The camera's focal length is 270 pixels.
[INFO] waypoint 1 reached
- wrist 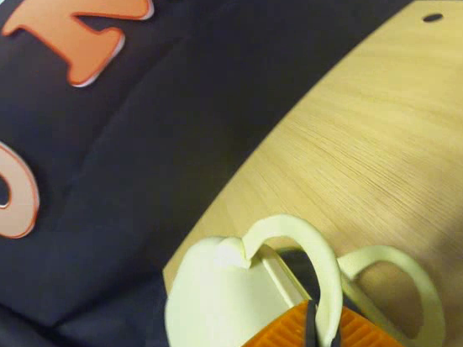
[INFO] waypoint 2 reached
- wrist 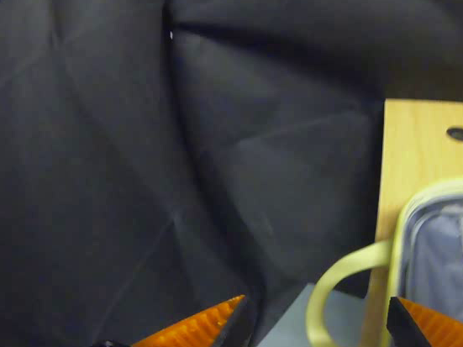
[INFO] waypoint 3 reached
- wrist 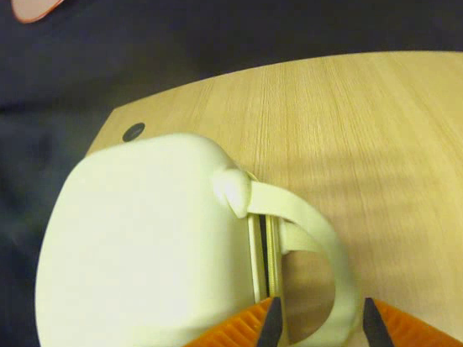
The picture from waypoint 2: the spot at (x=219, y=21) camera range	48 centimetres.
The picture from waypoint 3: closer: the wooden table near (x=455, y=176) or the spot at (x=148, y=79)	The wooden table near (x=455, y=176).
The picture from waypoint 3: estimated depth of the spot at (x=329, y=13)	38 centimetres.
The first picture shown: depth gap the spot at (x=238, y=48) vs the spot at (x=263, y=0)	7 centimetres.
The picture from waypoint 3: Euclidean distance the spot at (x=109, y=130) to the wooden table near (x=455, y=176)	74 centimetres.
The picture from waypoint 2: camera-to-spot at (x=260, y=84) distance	52 centimetres.
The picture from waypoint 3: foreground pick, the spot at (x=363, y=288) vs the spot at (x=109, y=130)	The spot at (x=363, y=288).
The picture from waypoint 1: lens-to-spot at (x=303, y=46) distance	48 centimetres.
